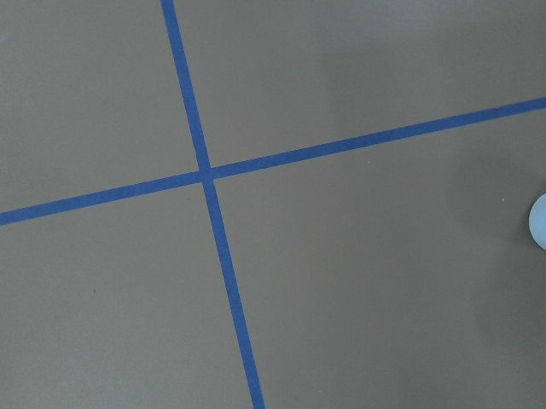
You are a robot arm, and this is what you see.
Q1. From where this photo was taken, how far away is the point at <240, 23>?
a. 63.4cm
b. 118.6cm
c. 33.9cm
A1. c.

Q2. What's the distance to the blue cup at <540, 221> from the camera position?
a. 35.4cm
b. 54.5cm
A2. a.

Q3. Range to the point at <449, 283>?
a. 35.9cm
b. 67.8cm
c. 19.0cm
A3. a.

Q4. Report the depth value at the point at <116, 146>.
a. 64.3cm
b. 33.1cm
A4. b.

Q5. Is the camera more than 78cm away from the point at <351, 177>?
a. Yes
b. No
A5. b.

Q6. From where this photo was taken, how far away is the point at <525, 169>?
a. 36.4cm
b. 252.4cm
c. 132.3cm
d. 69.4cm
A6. a.

